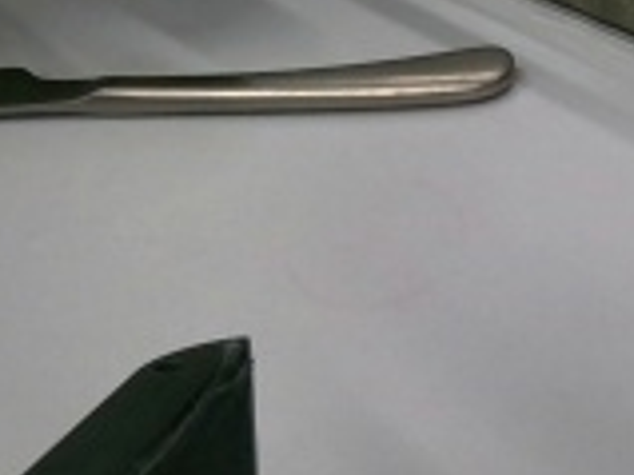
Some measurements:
quick q: the knife near 129,89 farther from cam than the point at 616,97?
Yes
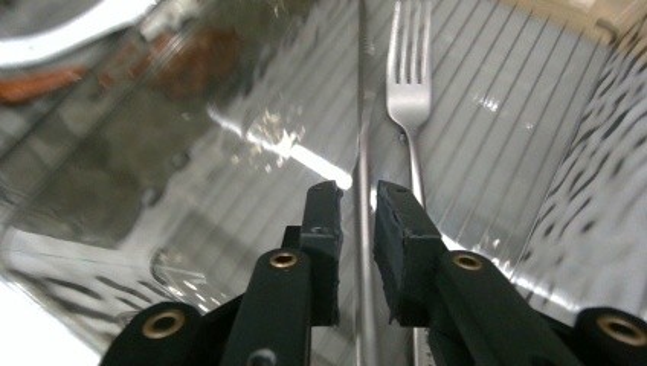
quick q: the steel fork near 411,84 farther from cam than the point at 397,348?
Yes
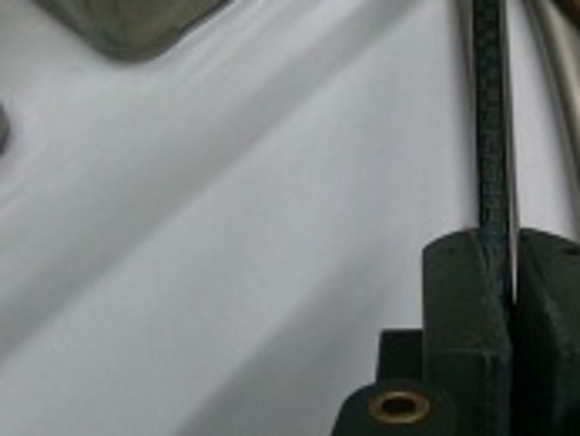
quick q: the point at 189,162 farther from cam than the black chopstick near 491,95?
Yes
